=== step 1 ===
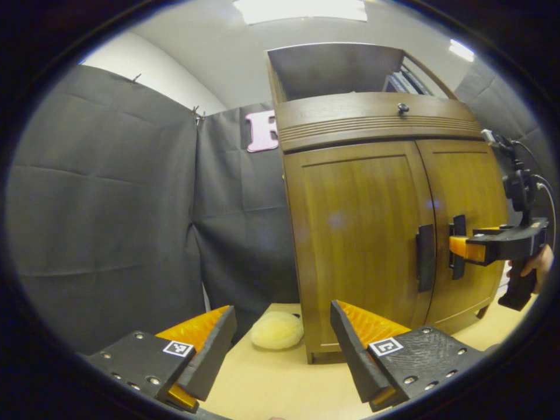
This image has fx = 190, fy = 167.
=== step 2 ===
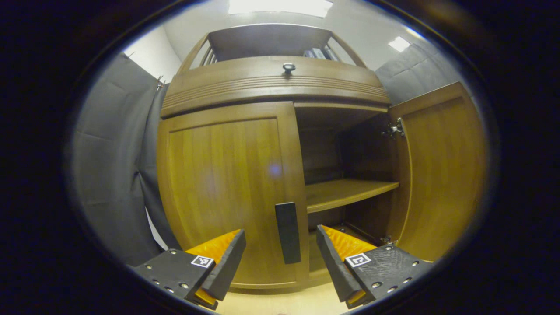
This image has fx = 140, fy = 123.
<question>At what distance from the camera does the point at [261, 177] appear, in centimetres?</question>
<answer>13.2</answer>
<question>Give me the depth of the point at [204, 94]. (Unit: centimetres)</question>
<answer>12.7</answer>
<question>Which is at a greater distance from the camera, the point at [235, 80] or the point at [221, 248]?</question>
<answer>point at [235, 80]</answer>
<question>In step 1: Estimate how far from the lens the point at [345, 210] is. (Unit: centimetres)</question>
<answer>26.0</answer>
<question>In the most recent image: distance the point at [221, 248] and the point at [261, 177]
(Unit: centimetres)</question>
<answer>8.4</answer>
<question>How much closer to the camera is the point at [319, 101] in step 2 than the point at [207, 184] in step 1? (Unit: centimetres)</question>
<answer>49.4</answer>
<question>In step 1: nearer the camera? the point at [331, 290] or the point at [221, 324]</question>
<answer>point at [221, 324]</answer>
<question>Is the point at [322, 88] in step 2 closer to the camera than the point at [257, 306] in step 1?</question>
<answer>yes</answer>
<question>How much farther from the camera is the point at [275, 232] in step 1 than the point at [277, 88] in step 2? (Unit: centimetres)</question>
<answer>48.5</answer>
